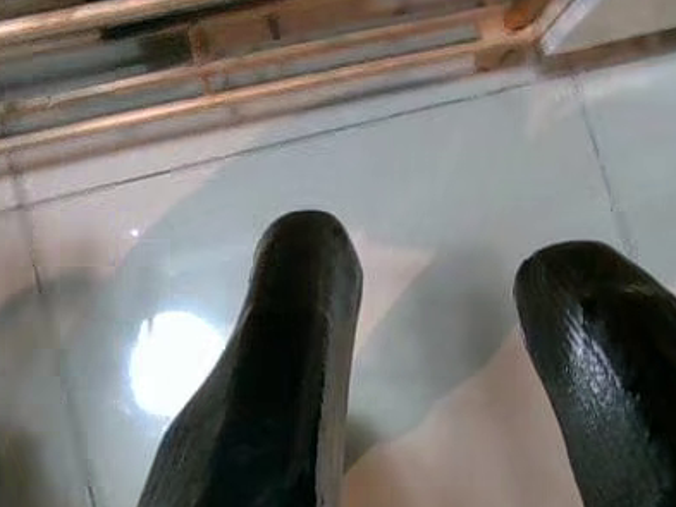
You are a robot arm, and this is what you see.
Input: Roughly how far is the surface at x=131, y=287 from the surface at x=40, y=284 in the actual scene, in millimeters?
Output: ~83 mm
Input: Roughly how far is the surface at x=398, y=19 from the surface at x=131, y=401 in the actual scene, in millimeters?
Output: ~444 mm
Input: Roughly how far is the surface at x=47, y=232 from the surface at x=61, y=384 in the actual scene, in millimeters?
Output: ~143 mm
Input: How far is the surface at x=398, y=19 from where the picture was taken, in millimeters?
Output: ~674 mm
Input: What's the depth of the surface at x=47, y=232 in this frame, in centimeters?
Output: ~68.3 cm
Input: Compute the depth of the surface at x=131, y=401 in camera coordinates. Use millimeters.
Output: ~668 mm
